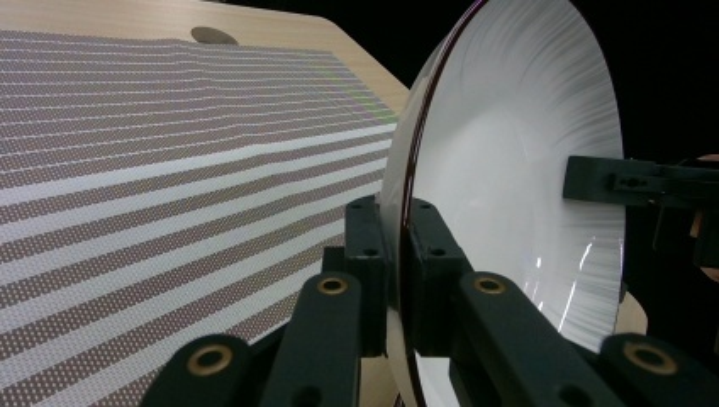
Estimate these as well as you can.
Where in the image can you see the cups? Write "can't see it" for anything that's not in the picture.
can't see it
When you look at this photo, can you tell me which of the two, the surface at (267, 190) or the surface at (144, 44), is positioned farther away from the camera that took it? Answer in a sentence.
The surface at (144, 44), it's more distant.
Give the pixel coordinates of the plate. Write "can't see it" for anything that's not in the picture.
(509, 153)
